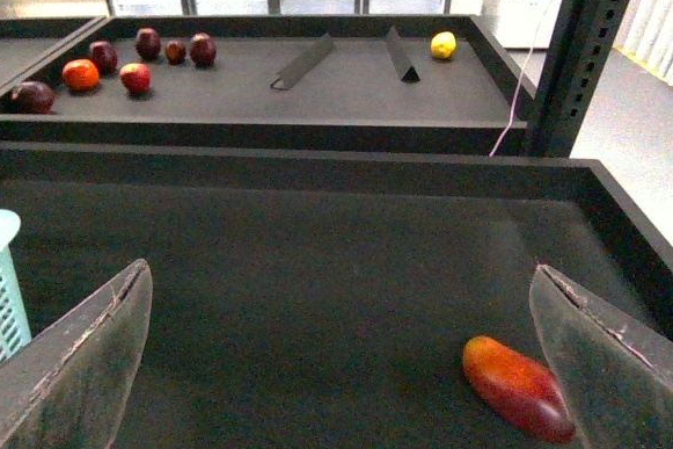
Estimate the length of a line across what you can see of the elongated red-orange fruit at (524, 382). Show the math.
Actual size ≈ 6.6 cm
Opposite edges: (503, 416), (537, 362)
Size in the image = √((537 - 503)² + (416 - 362)²) = 64 px
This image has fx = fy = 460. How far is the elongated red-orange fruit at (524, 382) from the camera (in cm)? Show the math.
Distance = focal length × actual size / size in the image = 460 × 6.6 / 64 = 47.4 cm
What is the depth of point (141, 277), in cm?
9.5
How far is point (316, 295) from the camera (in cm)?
62.6
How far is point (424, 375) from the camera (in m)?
0.519
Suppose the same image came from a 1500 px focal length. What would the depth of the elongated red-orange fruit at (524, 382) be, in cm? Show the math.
Distance = focal length × actual size / size in the image = 1500 × 6.6 / 64 = 154.7 cm
